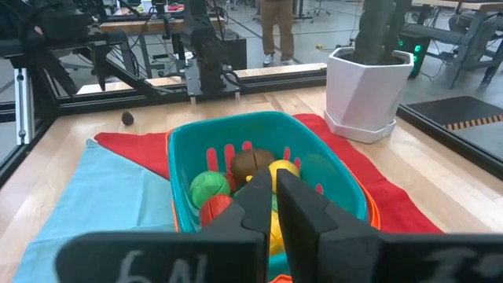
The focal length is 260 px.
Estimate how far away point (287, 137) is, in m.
0.346
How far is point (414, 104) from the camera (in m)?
2.717
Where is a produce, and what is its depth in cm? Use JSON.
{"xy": [235, 177], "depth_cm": 35.6}
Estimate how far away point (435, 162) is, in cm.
41.4
